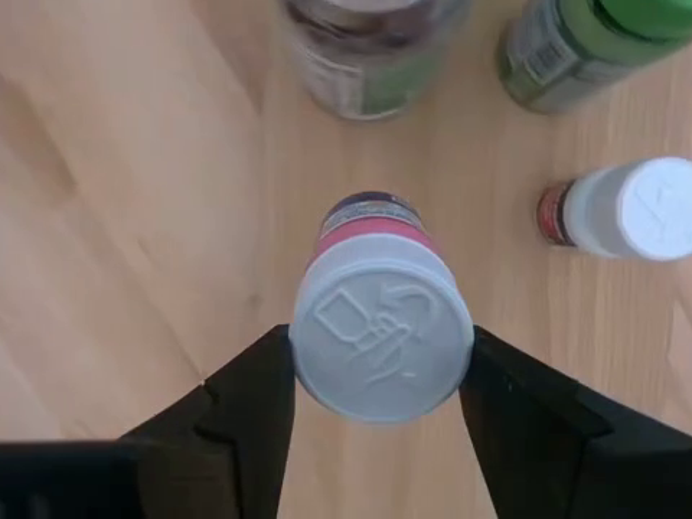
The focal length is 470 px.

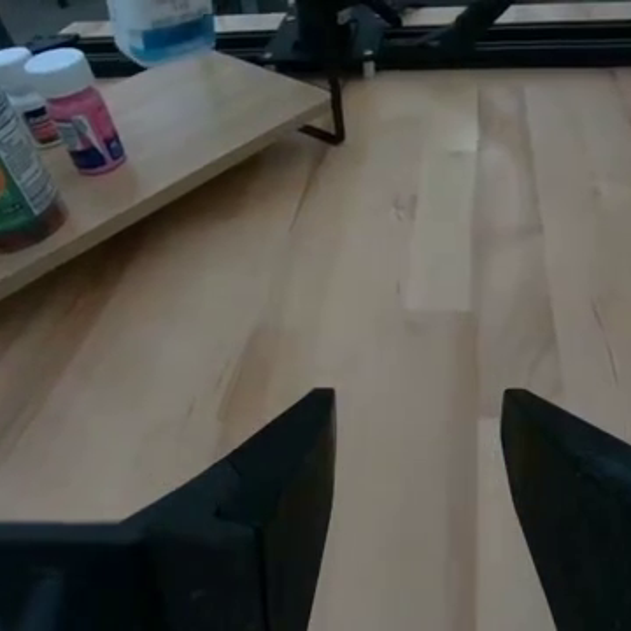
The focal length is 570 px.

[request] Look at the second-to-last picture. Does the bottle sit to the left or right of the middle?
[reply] Right.
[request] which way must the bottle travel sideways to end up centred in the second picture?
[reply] Right.
